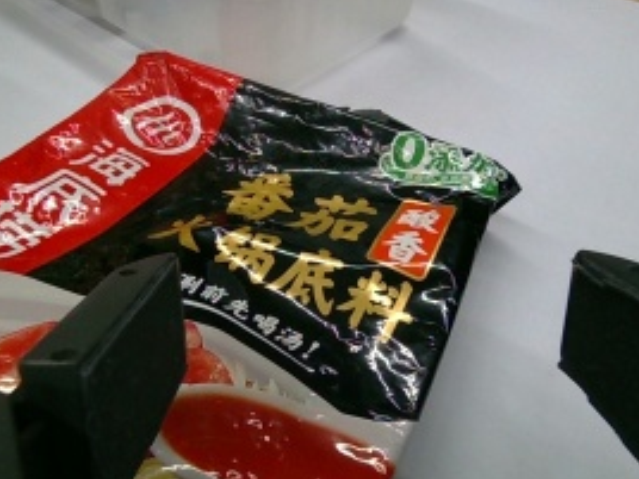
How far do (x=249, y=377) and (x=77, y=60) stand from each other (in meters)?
0.212

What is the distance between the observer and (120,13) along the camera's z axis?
0.253m

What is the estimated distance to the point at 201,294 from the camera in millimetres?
128

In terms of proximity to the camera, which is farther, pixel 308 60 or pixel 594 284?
pixel 308 60

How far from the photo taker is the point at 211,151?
7.03 inches

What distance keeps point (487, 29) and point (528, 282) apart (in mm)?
188

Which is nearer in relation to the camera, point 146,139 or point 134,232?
point 134,232

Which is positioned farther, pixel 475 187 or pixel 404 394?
pixel 475 187

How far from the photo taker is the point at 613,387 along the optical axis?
79 millimetres

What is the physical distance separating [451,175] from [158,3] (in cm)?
15.1

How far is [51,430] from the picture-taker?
61 millimetres

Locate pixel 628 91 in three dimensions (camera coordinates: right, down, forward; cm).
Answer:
(16.1, -7.7, 26.7)

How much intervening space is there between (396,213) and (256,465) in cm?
8.4

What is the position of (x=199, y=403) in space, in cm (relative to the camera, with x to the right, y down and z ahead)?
(-2.4, 3.3, 10.3)

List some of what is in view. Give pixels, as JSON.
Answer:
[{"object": "clear container", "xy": [301, 5]}]

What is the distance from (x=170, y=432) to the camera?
0.319 ft

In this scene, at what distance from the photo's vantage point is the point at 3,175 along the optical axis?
5.89 inches

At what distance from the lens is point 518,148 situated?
0.228 m
